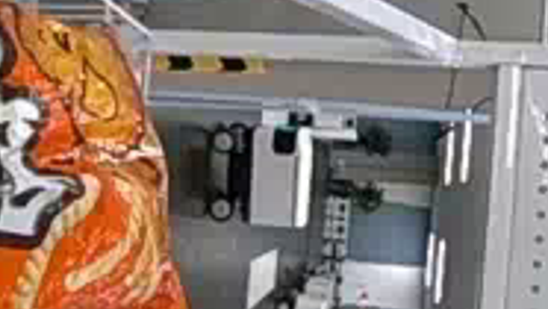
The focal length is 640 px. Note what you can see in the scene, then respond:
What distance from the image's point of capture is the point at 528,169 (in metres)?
0.427

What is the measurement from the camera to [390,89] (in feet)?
8.494

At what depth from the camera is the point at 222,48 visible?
0.465 meters

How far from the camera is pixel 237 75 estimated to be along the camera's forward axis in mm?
2343

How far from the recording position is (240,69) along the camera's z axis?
2.178 m

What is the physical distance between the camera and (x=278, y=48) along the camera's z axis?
18.03 inches

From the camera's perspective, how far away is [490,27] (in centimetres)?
201.8

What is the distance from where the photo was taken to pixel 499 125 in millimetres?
434

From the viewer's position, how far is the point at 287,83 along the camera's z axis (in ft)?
8.593
